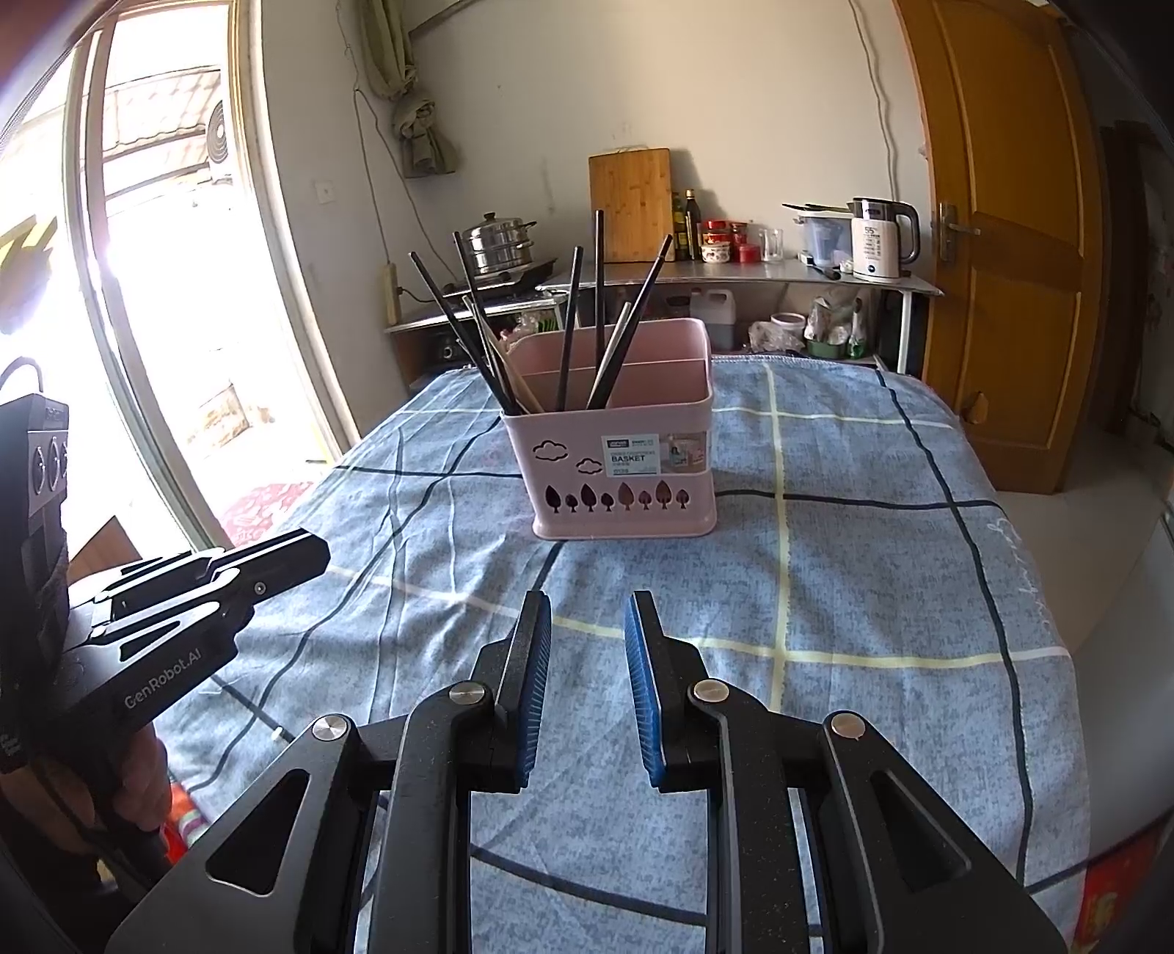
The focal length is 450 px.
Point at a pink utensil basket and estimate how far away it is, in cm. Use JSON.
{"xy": [625, 468], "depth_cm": 31.8}
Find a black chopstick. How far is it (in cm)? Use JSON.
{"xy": [564, 365], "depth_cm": 31.9}
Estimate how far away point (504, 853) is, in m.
0.169
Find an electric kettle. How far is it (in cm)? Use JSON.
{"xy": [878, 260], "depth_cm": 90.2}
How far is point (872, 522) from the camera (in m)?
0.305
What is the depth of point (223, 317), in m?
2.187
